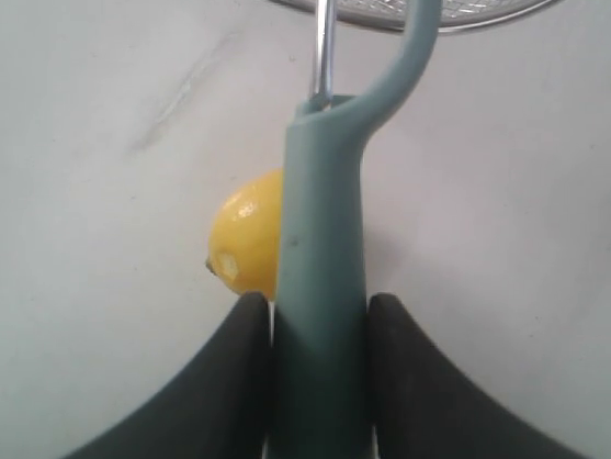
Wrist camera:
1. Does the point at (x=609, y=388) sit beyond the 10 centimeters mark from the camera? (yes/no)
Yes.
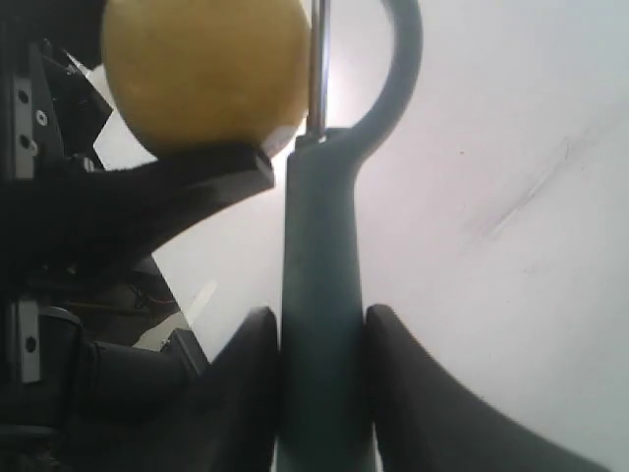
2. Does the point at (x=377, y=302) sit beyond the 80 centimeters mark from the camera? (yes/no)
No.
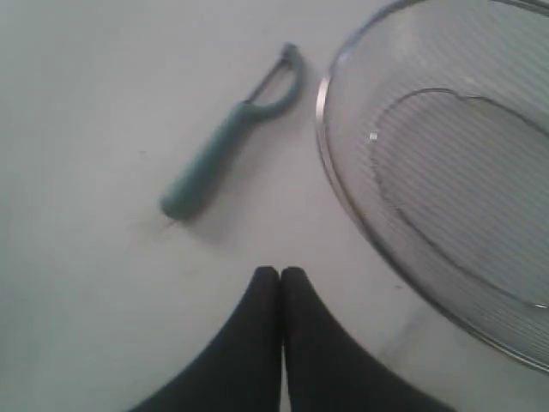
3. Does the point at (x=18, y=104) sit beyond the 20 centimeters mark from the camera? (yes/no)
Yes.
